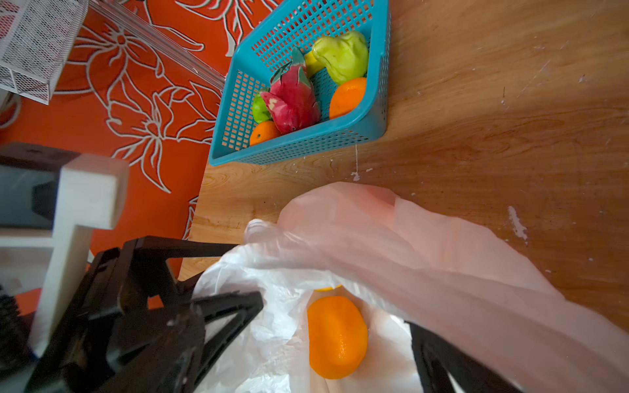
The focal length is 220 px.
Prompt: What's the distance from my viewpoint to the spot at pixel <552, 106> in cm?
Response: 19.7

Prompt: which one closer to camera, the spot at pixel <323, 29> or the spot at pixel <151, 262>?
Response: spot at pixel <151, 262>

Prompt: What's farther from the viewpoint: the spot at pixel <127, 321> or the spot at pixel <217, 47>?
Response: spot at pixel <217, 47>

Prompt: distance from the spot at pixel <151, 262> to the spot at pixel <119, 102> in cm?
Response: 64.5

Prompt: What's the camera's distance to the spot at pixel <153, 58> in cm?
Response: 66.4

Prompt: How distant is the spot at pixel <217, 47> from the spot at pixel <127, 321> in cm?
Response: 75.2

